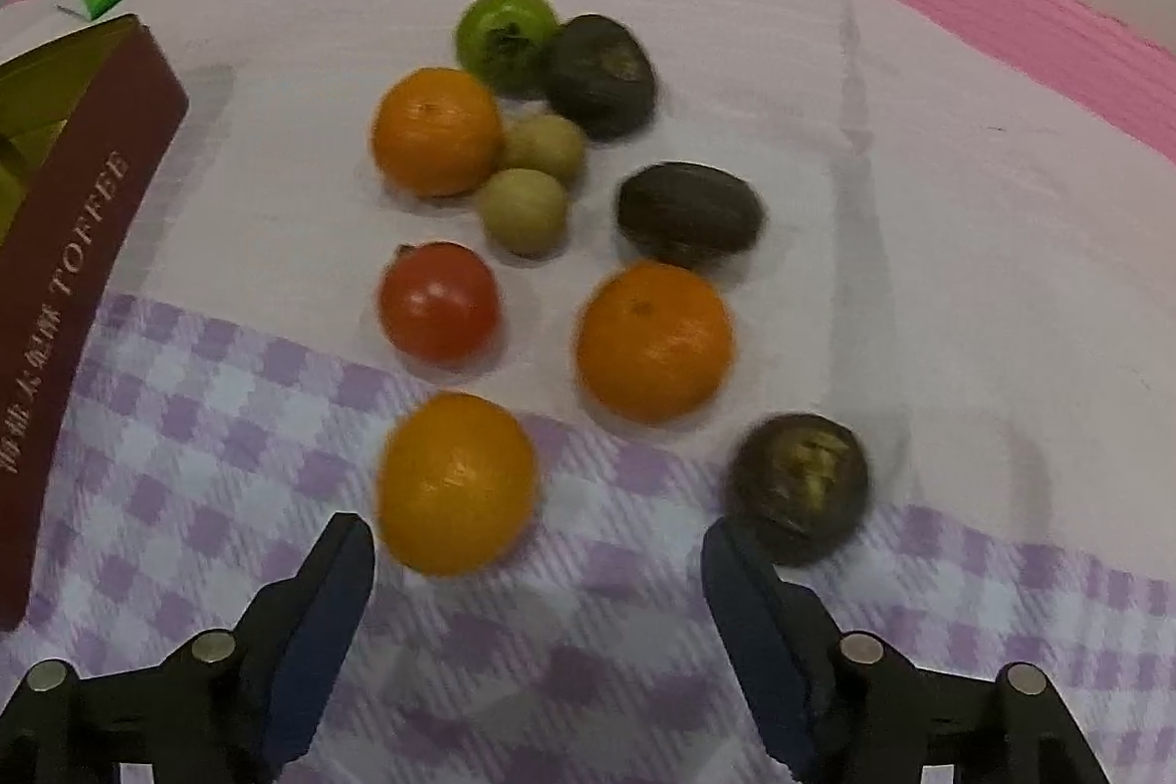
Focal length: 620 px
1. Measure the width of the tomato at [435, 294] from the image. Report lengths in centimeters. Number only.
3.0
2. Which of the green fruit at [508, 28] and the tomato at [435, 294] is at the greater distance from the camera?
green fruit
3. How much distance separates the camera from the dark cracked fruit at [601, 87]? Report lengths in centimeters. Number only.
17.6
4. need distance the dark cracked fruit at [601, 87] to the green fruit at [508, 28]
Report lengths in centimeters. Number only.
3.9
